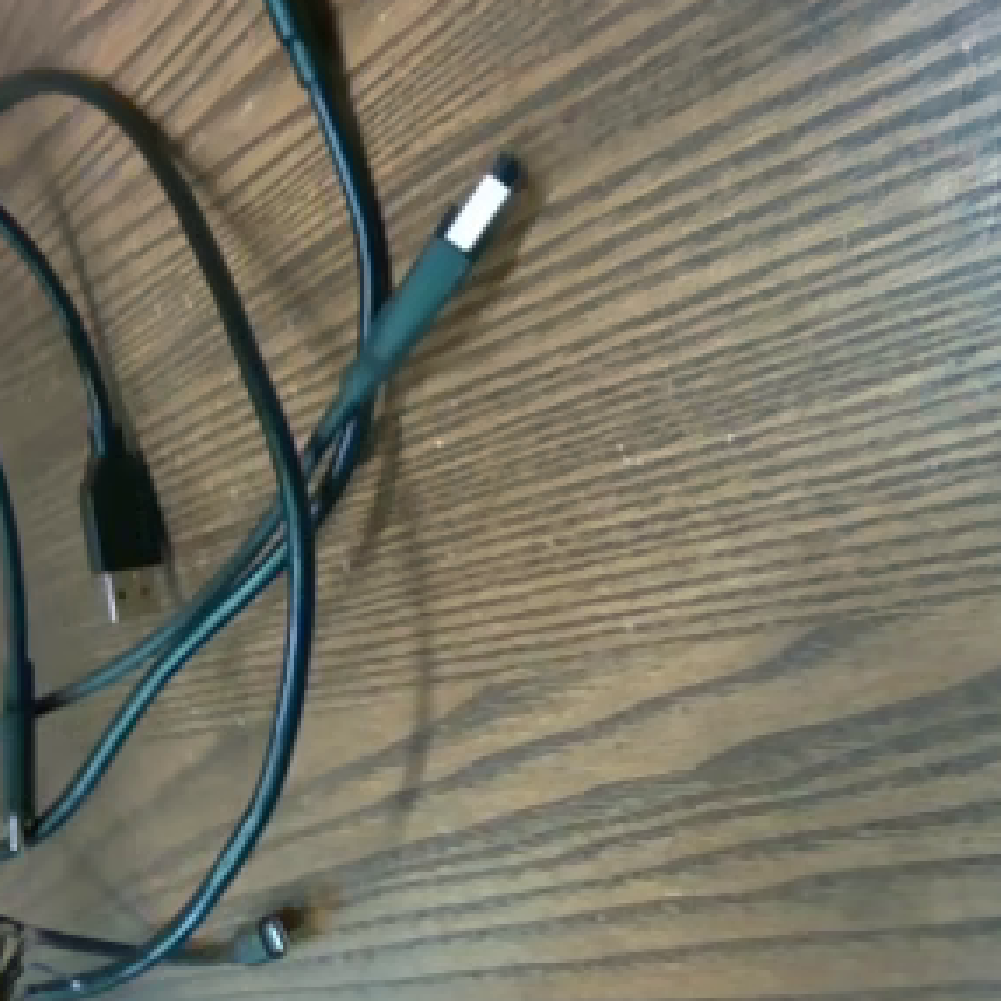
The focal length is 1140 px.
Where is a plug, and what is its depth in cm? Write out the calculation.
Pixel: (120, 512)
Edge pixels: (108, 449), (141, 614)
Span in pixels = √((141 − 108)² + (614 − 449)²) = 168 px
Actual span ≈ 4.5 cm
Distance from the camera = focal length × actual span ÷ span in pixels = 1140 × 4.5 ÷ 168 = 30.5 cm
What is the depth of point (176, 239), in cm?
24.6
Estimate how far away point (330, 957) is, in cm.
28.8
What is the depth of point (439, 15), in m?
0.182
